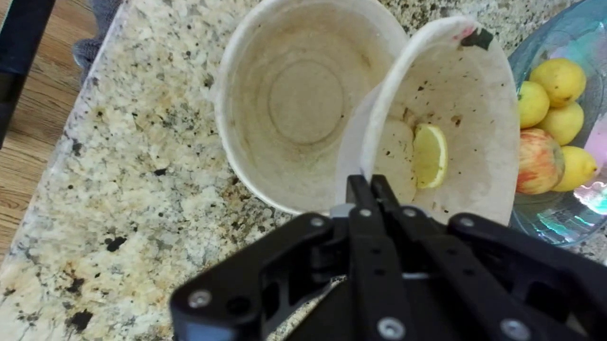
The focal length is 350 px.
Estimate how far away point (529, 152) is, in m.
0.411
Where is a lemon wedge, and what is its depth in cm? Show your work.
Location: (431, 156)
Opposite edges: (430, 124), (430, 188)
Span in pixels = 188 - 124 = 64 px
True span ≈ 4.4 cm
Distance = focal length × true span / span in pixels = 350 × 4.4 / 64 = 24.1 cm
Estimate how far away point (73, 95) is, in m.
1.075
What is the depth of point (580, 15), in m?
0.398
